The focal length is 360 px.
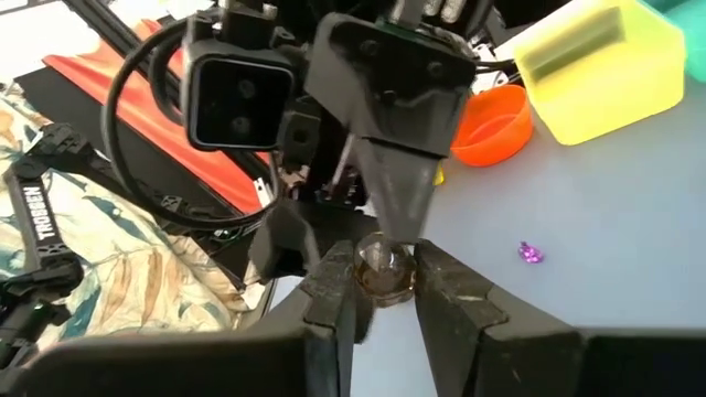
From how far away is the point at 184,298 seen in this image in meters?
2.154

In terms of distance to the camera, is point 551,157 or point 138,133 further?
point 138,133

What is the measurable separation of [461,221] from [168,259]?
6.916 feet

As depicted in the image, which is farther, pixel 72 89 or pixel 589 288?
pixel 72 89

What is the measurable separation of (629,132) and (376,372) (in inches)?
13.56

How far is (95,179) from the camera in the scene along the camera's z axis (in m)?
0.644

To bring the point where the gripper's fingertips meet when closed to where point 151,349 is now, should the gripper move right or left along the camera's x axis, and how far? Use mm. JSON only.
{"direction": "left", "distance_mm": 30}

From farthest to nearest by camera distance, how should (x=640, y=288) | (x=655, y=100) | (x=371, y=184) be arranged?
1. (x=655, y=100)
2. (x=640, y=288)
3. (x=371, y=184)

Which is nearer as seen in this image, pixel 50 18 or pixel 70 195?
pixel 70 195

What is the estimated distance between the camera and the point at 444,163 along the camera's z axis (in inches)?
20.89

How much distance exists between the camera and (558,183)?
367 mm

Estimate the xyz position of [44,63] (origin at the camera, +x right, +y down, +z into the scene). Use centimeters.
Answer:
(-165.5, -72.0, 193.5)

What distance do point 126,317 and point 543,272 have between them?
2098mm

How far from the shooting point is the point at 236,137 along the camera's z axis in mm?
172

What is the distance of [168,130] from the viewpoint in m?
2.322

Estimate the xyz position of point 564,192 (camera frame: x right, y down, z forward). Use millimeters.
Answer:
(213, -4, 357)

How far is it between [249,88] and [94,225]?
206.7cm

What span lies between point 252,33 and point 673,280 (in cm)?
31.0

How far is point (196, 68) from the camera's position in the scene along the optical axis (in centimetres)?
14.7

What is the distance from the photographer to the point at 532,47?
1.563ft

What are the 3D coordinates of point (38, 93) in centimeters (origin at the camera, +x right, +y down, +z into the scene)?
(-158.3, -52.2, 181.1)

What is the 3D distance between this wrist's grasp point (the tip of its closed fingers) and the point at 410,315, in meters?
0.290

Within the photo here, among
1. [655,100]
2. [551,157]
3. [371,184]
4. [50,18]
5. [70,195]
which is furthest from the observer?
[50,18]

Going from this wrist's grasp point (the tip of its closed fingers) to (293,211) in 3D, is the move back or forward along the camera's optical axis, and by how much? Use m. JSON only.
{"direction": "forward", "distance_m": 0.062}

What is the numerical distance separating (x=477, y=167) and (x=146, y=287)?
2009 mm

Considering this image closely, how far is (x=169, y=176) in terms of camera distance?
2.267 meters

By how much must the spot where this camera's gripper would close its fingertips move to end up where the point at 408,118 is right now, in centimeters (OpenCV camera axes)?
(1.0, -4.5, 1.6)
